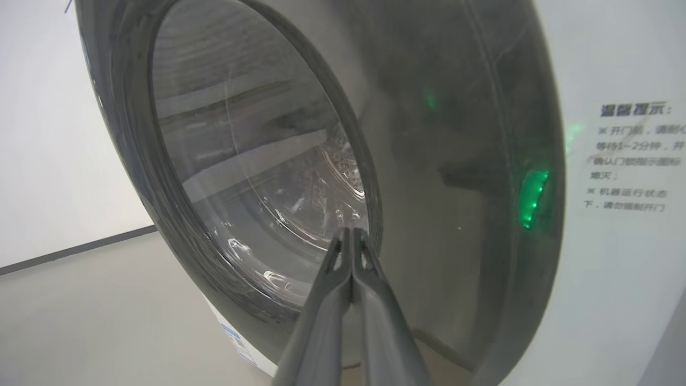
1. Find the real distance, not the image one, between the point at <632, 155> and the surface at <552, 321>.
about 93 mm
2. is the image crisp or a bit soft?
a bit soft and hazy
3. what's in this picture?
A gripper in front of the round, dark-rimmed door of a white front-loading washing machine, with Chinese text printed on the right and a green glow on the door rim.
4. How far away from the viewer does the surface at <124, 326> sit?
about 730 mm
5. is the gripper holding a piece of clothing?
no, nothing in it
